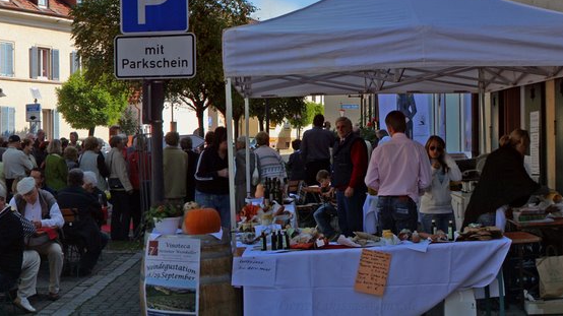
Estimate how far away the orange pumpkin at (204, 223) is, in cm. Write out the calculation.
Opposite edges: (183, 221), (221, 221)
Actual span ≈ 28.2 cm
Apparent span = 221 − 183 = 38 px
Focal length ≈ 990 px
Distance from the camera = focal length × actual span / apparent span = 990 × 28.2 / 38 = 734.7 cm
